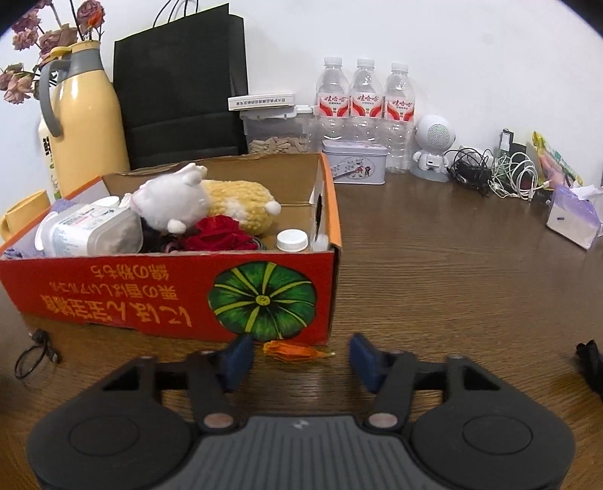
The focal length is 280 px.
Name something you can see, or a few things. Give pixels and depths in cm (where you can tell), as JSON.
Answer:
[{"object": "red fabric flower", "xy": [218, 234], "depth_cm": 19.9}, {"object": "coiled black USB cable", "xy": [36, 354]}, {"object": "tin", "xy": [356, 163], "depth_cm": 41.6}, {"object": "red cardboard box", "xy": [112, 290], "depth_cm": 14.5}, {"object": "white plush toy", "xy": [169, 203], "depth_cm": 18.5}, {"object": "white robot speaker", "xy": [433, 147], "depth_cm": 45.9}]

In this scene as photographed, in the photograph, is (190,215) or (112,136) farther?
(112,136)

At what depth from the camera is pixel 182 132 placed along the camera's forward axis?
410 millimetres

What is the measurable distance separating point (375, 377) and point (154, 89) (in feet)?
1.764

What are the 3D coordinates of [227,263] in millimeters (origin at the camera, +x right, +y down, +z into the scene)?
(-36, -4, 131)

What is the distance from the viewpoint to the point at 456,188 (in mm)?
453

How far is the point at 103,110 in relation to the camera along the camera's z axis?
0.954 feet

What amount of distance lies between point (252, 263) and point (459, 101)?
23.34 inches

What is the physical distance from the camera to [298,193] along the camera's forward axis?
0.339 metres

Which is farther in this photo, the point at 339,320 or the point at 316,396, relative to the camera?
the point at 339,320

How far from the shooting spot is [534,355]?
0.147 metres

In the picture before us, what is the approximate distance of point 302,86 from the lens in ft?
1.511

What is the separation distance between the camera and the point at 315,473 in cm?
4.1

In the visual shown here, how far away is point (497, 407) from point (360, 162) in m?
0.420

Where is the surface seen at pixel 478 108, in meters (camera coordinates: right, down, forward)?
(0.383, -0.355, 0.443)

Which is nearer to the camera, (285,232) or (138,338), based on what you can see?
(138,338)

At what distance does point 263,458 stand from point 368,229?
282 mm

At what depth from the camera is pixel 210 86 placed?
36.3 cm
